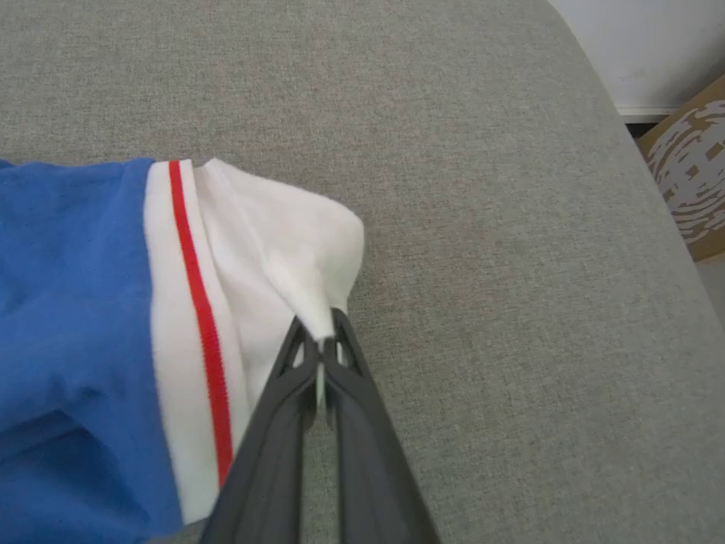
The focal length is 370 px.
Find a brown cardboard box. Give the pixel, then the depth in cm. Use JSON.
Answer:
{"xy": [723, 166], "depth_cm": 58.1}

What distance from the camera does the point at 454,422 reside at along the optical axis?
158mm

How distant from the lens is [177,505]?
0.108m

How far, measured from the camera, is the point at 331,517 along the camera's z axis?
130mm

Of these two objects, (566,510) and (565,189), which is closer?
(566,510)

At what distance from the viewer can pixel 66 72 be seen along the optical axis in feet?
0.556

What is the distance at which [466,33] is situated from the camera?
0.252 m

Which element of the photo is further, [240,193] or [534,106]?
[534,106]

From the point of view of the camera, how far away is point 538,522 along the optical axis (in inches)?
6.12

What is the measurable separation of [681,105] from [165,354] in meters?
0.820

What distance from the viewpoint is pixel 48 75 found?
0.547 ft

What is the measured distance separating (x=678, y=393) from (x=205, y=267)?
0.230 meters

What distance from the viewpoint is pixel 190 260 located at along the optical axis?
123mm

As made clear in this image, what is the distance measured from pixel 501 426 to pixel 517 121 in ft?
0.564

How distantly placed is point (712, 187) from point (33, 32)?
0.818 m

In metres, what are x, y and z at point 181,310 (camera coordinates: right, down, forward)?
(-0.058, 0.012, 0.114)

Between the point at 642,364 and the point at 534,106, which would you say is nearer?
the point at 642,364

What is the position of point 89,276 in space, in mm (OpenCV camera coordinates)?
(-96, 2, 121)
